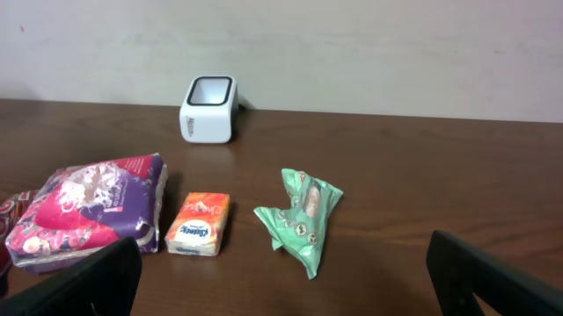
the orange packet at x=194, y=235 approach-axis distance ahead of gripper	15.2 centimetres
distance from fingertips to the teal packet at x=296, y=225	18.5 centimetres
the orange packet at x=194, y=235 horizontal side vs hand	Left
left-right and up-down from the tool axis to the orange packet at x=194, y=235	Left by 8.4 centimetres / down by 11.7 centimetres
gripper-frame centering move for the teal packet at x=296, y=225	Right by 1.6 centimetres / down by 10.4 centimetres
